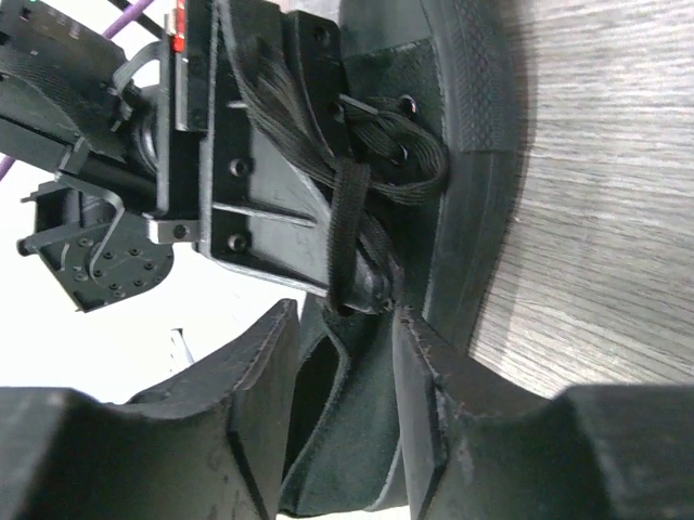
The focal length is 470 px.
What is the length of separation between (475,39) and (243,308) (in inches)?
13.95

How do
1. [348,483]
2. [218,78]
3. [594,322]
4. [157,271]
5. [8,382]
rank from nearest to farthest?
[594,322] < [218,78] < [348,483] < [157,271] < [8,382]

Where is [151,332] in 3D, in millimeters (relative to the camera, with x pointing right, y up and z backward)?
(-321, -118, -770)

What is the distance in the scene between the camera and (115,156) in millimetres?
237

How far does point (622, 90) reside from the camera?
5.46 inches

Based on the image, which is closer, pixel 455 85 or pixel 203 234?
pixel 455 85

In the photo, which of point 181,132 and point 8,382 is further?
point 8,382

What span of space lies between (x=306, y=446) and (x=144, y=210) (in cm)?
14.9

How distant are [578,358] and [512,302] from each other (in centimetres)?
3.2

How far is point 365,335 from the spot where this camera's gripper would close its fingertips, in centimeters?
4.1

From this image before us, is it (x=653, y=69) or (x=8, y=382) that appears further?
(x=8, y=382)

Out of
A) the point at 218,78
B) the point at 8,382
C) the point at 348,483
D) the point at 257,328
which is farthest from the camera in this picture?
the point at 8,382

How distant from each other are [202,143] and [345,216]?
0.077 meters

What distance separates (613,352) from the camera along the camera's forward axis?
14.3 centimetres

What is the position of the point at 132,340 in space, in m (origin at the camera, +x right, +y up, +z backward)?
(-0.346, -0.131, -0.760)

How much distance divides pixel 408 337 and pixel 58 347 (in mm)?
756

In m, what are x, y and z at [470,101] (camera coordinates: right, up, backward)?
(0.041, 0.053, -0.155)

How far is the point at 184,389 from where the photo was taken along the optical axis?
79 millimetres

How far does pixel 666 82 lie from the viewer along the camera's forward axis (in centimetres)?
12.8

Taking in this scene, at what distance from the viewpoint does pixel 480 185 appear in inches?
6.38

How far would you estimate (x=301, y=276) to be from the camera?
0.553 ft

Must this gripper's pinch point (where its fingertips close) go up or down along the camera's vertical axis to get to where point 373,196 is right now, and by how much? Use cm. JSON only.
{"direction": "up", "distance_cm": 4.0}

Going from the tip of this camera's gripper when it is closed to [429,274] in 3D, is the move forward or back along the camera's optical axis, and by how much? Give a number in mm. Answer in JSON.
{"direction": "forward", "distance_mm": 21}

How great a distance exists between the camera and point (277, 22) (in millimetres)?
173

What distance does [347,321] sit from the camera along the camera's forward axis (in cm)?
18.5

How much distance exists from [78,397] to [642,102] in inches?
6.12

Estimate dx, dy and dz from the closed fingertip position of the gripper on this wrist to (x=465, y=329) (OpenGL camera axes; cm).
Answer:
(4.8, -1.0, -3.4)
